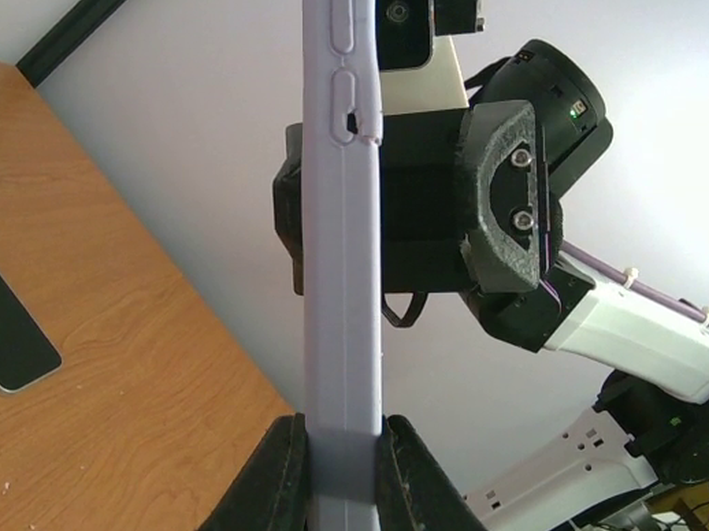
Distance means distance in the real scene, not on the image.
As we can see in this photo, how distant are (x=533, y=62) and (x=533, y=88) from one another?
0.054ft

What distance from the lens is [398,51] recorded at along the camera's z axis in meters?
0.20

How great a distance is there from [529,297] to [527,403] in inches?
22.02

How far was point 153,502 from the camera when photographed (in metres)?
0.45

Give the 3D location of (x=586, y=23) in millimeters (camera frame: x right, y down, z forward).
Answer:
(305, -318, 705)

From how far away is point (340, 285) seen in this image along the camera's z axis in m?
0.08

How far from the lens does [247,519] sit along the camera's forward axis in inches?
2.34

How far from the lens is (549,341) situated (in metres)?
0.32

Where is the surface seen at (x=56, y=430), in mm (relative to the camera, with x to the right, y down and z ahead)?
(-232, 129, 407)

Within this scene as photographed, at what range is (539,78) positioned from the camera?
26.8cm

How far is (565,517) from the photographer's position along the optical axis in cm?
46.3

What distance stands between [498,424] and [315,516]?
2.614ft

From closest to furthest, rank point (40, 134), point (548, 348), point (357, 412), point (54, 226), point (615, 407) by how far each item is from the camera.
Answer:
point (357, 412) < point (548, 348) < point (615, 407) < point (54, 226) < point (40, 134)

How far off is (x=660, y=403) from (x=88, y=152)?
0.79m

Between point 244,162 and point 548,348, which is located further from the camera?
point 244,162

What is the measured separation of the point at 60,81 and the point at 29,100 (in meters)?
0.10

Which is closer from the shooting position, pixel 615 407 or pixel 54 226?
pixel 615 407

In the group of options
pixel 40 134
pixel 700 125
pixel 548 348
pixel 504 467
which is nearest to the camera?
pixel 548 348

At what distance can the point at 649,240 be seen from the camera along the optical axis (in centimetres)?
74.8

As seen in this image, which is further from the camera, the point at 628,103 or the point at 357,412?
the point at 628,103

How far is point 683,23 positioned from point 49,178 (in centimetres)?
81.9

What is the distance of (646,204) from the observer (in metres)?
0.74

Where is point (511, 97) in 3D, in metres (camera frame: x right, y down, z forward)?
(0.080, -0.086, 0.275)
